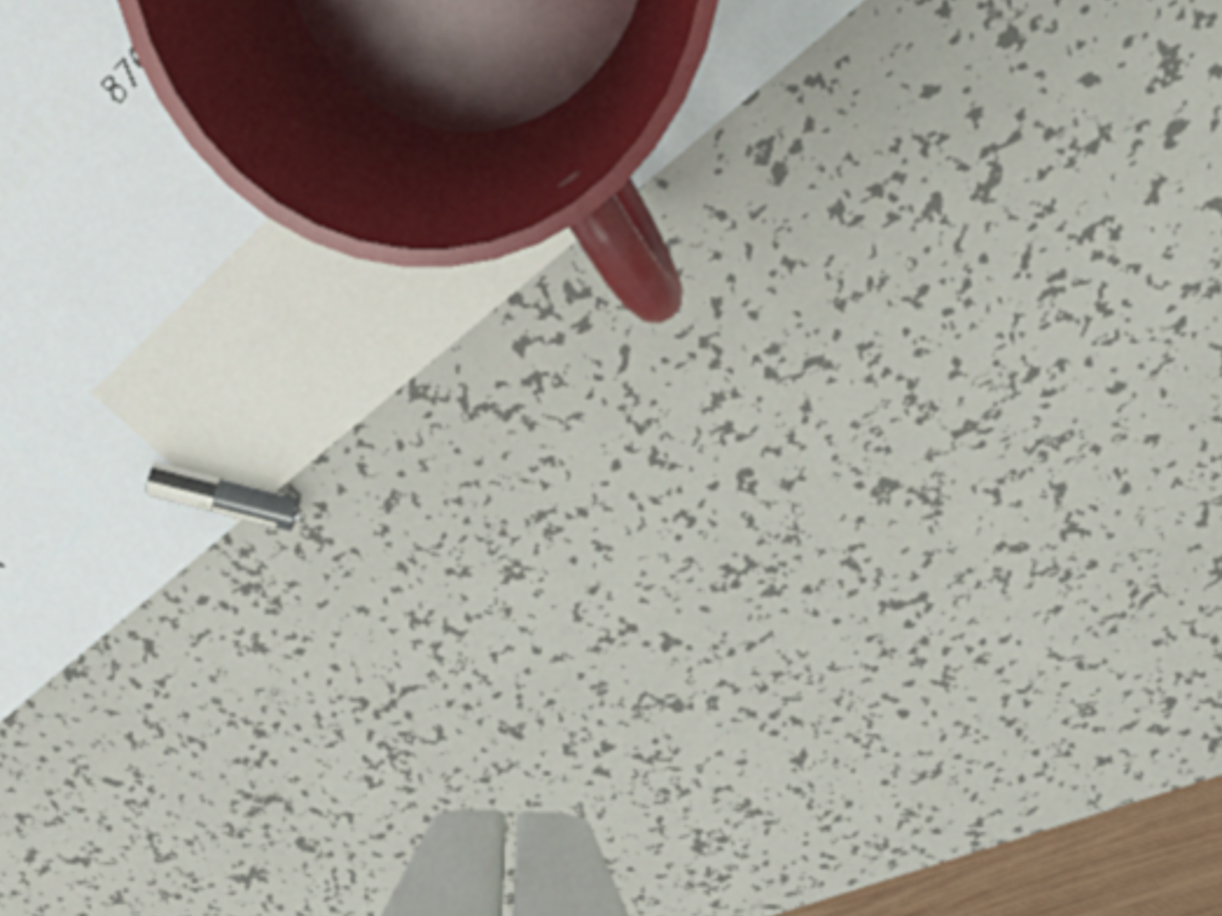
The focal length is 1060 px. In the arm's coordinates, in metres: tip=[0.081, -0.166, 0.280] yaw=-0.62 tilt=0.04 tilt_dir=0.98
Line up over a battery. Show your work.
Battery: at (223, 496)
Going straight down, the gripper lands at: (540, 201)
Error right in the image ≈ -0.091 m
Error up in the image ≈ -0.084 m
Image right, in the arm's axes = (cos(yaw), sin(yaw)) = (cos(-0.62), sin(-0.62)) = (0.814, -0.581)
Image up, in the arm's axes = (-sin(yaw), cos(yaw)) = (0.581, 0.814)
Move = error right · image right + error up · image up = -0.091 · (0.814, -0.581) + (-0.084) · (0.581, 0.814) = (-0.123, -0.016) m
Goal = tip + move = (0.081, -0.166) + (-0.123, -0.016) = (-0.042, -0.182) m
Length of the move = √((-0.123)² + (-0.016)²) = 0.124 m
Lined up before the move (within 0.02 m)? 0.124 ≥ 0.02, so no
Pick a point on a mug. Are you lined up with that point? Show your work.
Mug: at (433, 85)
Going straight down, the gripper lands at: (540, 201)
Error right in the image ≈ -0.026 m
Error up in the image ≈ 0.028 m
Image right, in the arm's axes = (cos(yaw), sin(yaw)) = (cos(-0.62), sin(-0.62)) = (0.814, -0.581)
Image up, in the arm's axes = (-sin(yaw), cos(yaw)) = (0.581, 0.814)
Move = error right · image right + error up · image up = -0.026 · (0.814, -0.581) + 0.028 · (0.581, 0.814) = (-0.005, 0.038) m
Goal = tip + move = (0.081, -0.166) + (-0.005, 0.038) = (0.076, -0.128) m
Length of the move = √((-0.005)² + 0.038²) = 0.038 m
Lined up (within 0.02 m)? 0.038 ≥ 0.02, so no
